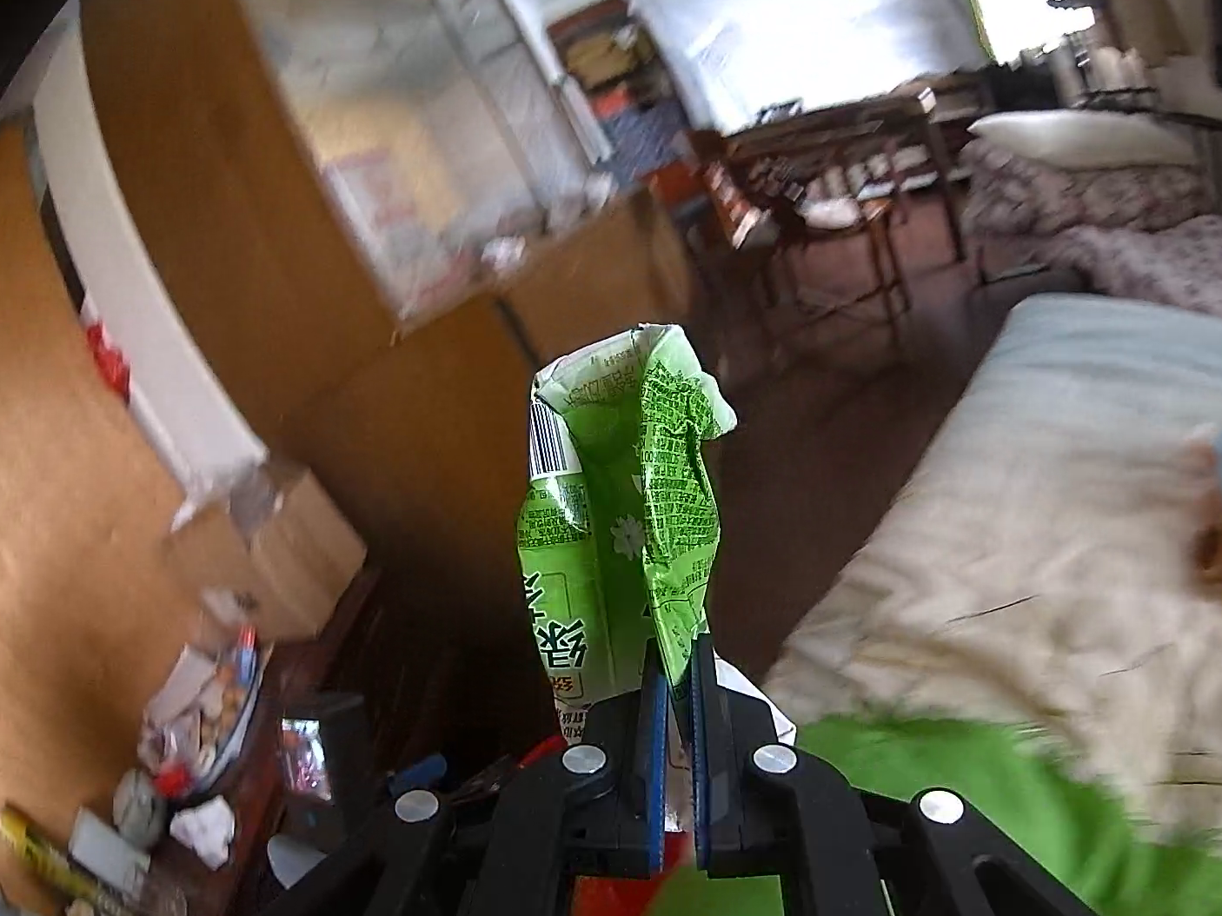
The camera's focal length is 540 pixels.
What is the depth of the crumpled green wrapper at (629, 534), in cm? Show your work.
True span ≈ 4.4 cm
Edges: (516, 522), (717, 544)
Span in pixels = √((717 - 516)² + (544 - 522)²) = 202 px
Distance from the camera = focal length × true span / span in pixels = 540 × 4.4 / 202 = 11.8 cm
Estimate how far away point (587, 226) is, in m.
0.822
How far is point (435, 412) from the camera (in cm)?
64.0
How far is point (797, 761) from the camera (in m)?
0.076
